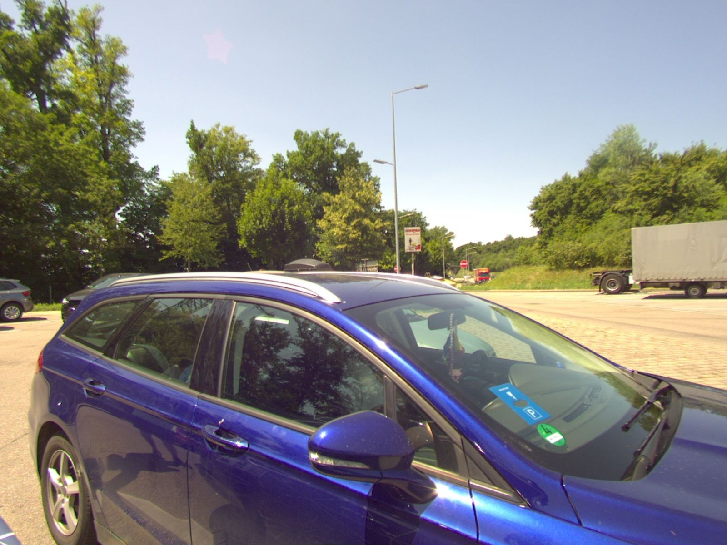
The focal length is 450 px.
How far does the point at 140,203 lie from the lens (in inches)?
1450

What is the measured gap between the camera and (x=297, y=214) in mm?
34750

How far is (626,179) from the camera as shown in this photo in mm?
47568

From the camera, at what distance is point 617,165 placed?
44845 mm

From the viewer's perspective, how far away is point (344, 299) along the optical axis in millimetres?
2503

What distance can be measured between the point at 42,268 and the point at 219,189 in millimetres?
19025

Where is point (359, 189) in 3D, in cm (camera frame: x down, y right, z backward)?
(-446, -26, -2498)

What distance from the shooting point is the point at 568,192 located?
47314 mm

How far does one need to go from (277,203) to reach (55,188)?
49.5 ft

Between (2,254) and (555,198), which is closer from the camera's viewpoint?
(2,254)

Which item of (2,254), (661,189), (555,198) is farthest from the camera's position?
(555,198)

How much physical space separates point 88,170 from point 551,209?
42259mm

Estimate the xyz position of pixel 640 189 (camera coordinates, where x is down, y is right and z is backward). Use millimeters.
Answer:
(-6401, 21815, -37810)

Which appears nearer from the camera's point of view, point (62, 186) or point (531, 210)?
point (62, 186)

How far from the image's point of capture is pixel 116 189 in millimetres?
29926

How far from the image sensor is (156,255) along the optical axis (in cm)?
3677

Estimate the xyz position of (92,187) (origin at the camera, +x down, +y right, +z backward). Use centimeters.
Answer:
(-463, -1514, -2421)

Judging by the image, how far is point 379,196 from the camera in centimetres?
2437

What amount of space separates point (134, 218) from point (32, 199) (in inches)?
655

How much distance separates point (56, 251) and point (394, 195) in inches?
804

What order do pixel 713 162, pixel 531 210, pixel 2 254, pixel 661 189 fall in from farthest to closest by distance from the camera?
1. pixel 531 210
2. pixel 713 162
3. pixel 661 189
4. pixel 2 254

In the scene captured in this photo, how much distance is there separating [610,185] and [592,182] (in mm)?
1797

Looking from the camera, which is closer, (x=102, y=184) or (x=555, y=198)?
(x=102, y=184)
